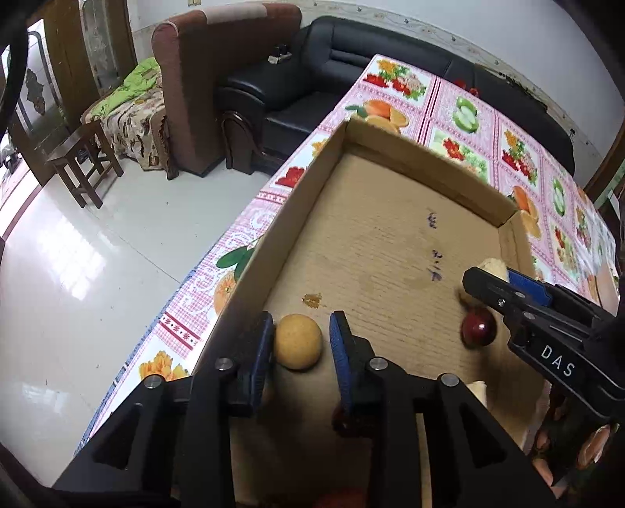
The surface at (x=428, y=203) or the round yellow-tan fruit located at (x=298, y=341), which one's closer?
round yellow-tan fruit located at (x=298, y=341)
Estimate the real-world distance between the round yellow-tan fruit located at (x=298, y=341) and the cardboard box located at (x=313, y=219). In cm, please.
9.4
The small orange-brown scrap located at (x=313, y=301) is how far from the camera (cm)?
14.5
